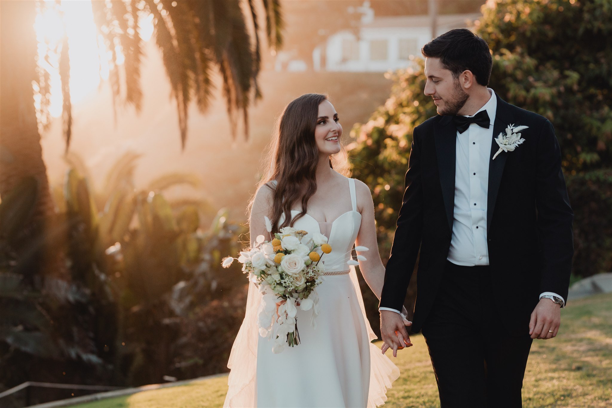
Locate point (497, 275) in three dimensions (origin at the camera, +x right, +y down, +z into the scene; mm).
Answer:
(993, 373, 3244)

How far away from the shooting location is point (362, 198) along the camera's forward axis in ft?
13.6

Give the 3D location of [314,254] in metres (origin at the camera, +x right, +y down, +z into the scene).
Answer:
(0.05, 0.27, 3.35)

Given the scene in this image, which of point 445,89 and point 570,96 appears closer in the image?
point 445,89

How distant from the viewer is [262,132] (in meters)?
39.9

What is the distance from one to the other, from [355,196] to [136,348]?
7.28m

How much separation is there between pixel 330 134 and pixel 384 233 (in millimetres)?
8213

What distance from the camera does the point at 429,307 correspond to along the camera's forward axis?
134 inches

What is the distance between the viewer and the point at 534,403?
581 centimetres

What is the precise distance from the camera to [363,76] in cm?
4888

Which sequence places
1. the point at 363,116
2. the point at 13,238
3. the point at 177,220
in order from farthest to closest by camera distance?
the point at 363,116 → the point at 177,220 → the point at 13,238

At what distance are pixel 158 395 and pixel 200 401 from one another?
95 centimetres

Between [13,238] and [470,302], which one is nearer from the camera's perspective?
[470,302]

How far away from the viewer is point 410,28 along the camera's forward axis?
52.4 meters

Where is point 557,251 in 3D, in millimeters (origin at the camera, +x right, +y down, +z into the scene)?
(1274, 241, 3166)

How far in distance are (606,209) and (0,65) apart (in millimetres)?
12797

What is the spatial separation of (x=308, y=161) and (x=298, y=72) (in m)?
46.9

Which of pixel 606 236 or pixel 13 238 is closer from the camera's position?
pixel 13 238

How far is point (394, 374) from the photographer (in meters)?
4.26

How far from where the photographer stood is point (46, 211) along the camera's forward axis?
31.5ft

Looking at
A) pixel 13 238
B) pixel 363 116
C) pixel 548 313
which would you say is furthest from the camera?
pixel 363 116

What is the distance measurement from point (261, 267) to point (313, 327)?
0.57 m

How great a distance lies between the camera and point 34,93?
9.97 meters
